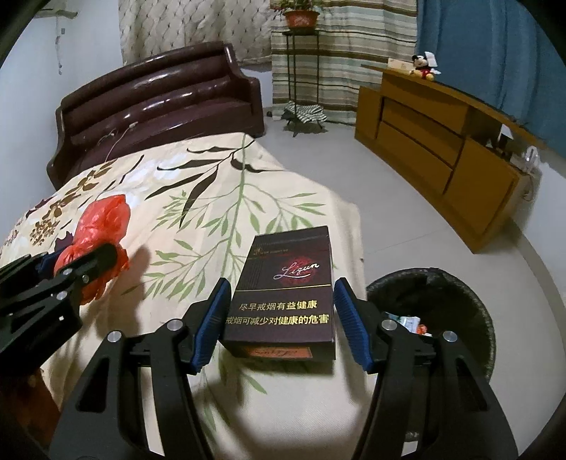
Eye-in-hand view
farther from lens, the dark maroon cigarette box @ (287, 294) or the black-lined bin @ (460, 304)	black-lined bin
point (293, 272) vs point (154, 89) nearer	point (293, 272)
point (310, 144) camera range (centimeters)	166.6
farther one between point (333, 249) and point (371, 145)	point (371, 145)
